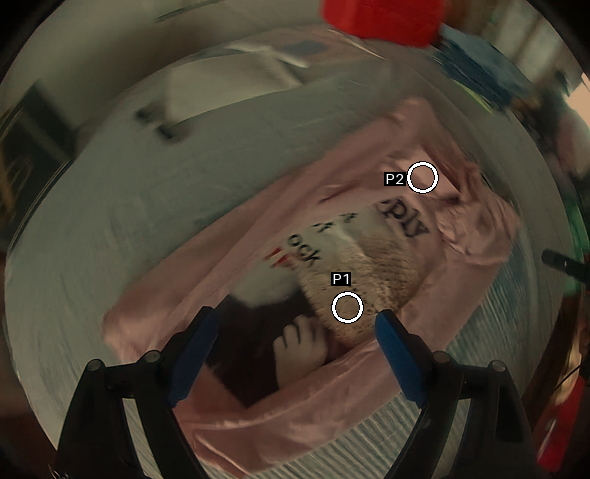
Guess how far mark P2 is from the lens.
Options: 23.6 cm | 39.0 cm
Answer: 23.6 cm
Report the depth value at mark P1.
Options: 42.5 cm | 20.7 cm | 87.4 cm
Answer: 20.7 cm
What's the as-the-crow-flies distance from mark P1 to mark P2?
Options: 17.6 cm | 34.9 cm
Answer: 17.6 cm
